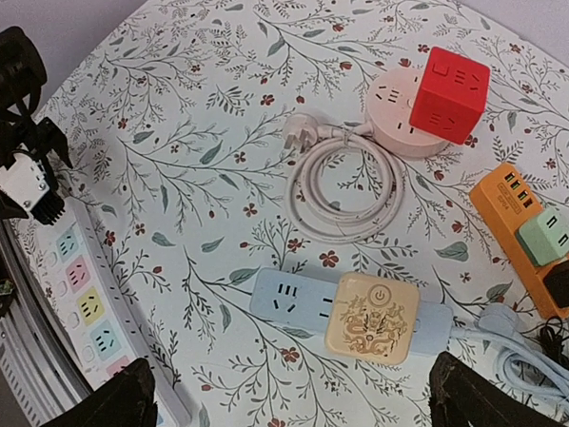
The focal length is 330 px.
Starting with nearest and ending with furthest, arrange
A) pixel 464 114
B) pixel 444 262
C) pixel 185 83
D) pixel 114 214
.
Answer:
1. pixel 464 114
2. pixel 444 262
3. pixel 114 214
4. pixel 185 83

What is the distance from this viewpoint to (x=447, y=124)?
0.851 ft

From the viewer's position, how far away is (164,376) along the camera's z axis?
0.29m

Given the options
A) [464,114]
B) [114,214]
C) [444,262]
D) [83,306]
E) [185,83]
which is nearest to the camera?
[464,114]

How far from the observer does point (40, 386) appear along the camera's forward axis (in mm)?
306

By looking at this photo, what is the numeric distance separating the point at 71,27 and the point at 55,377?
59.2 cm

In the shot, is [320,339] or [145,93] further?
[145,93]

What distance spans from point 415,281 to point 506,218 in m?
0.10

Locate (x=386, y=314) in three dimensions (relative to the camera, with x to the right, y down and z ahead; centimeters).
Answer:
(6.5, 6.5, 19.5)

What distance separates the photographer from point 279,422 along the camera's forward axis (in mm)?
259

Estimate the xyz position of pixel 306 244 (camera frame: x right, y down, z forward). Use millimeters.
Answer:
(21, 30, 306)

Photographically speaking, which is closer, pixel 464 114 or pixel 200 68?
pixel 464 114

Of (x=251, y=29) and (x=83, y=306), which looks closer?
(x=83, y=306)

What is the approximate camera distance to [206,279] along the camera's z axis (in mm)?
314

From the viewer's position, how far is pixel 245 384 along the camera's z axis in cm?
27.5

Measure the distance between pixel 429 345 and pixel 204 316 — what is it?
210 millimetres

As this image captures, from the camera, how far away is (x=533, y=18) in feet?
0.98

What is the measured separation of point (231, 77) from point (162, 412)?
389mm

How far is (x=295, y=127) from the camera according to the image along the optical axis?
12.23 inches

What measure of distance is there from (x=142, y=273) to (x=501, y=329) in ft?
1.18

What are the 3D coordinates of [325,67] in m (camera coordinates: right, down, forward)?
(0.050, -0.178, 0.366)

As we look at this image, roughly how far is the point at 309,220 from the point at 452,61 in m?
0.20

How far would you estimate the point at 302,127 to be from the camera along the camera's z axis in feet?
1.01
